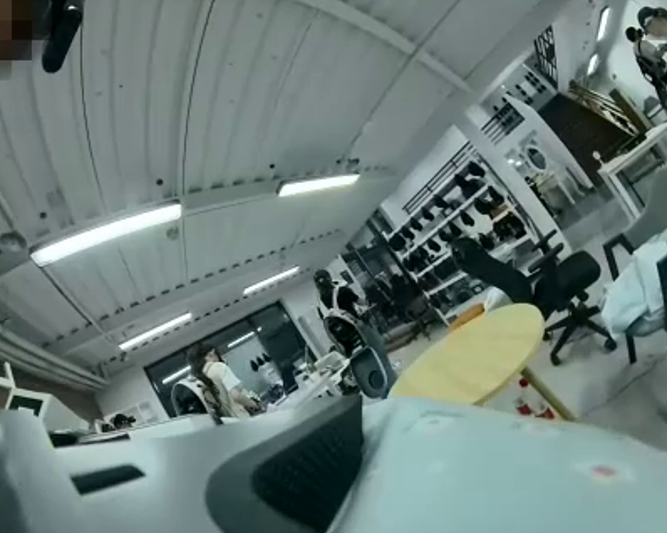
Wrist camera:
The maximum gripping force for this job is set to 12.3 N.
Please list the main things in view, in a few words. Ceiling lights, people, office chairs, table, shelves, desks
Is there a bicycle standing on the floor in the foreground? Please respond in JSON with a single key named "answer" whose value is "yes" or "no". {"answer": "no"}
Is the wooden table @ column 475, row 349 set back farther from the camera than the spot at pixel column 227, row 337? no
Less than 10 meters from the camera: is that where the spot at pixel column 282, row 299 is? yes
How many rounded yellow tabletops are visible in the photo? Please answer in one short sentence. There is one rounded yellow tabletop visible.
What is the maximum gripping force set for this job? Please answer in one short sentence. The maximum gripping force is set to 12.3 N.
